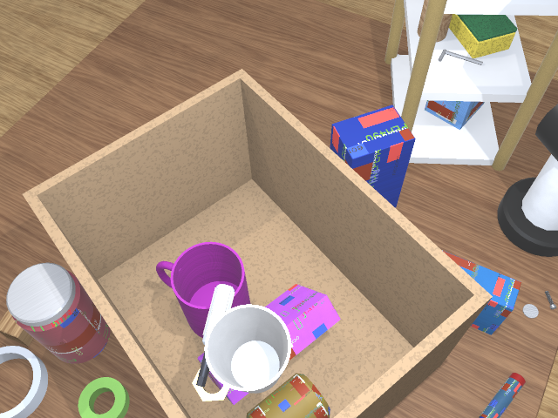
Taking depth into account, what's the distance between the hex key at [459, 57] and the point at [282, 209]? 33 cm.
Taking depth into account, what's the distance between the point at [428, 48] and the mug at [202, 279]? 42 cm.
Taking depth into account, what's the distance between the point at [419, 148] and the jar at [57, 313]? 58 cm.
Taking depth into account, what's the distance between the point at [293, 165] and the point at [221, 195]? 18 cm.
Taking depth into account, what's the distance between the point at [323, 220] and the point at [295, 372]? 20 cm.
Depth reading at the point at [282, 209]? 83 cm.
